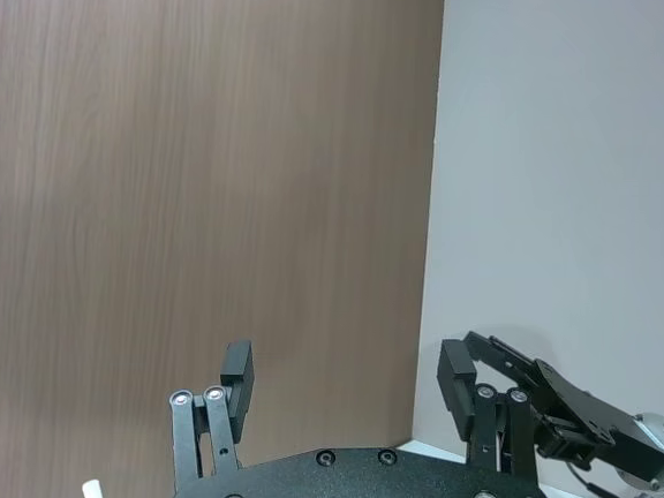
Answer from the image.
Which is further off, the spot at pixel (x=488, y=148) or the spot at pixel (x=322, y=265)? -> The spot at pixel (x=488, y=148).
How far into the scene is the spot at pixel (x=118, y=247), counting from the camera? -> Around 432 mm.
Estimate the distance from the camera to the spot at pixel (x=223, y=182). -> Around 526 mm.
